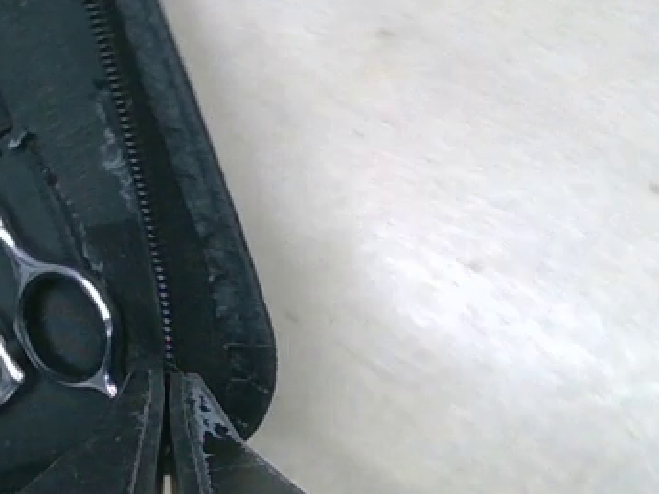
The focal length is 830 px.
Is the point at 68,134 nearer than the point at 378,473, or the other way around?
the point at 68,134

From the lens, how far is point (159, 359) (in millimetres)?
166

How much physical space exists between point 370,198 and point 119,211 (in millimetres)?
58

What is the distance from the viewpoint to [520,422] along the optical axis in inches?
7.60

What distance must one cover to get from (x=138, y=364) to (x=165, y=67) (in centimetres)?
6.1

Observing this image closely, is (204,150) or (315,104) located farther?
(315,104)

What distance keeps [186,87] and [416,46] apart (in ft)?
0.185

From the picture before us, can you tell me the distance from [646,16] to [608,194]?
0.131ft

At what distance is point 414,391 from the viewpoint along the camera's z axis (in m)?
0.193

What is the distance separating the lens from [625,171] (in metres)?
0.196

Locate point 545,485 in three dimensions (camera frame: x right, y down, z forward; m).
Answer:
(0.046, 0.052, 0.193)

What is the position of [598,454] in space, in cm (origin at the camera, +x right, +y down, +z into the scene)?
(5.7, 4.5, 19.4)

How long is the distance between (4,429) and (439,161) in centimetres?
11.4

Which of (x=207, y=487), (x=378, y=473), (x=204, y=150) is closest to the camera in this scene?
(x=207, y=487)

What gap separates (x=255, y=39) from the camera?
0.636 ft

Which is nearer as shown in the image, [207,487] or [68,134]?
[207,487]

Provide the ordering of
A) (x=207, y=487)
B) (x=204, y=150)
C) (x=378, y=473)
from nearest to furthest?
(x=207, y=487), (x=204, y=150), (x=378, y=473)

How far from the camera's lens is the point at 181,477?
0.093m

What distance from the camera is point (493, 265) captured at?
0.194 m

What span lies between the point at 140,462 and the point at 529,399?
0.118 meters

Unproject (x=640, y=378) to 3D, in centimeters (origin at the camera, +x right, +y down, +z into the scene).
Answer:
(6.6, 2.9, 19.4)

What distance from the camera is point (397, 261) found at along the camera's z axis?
193 millimetres

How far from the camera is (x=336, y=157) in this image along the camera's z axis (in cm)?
19.4
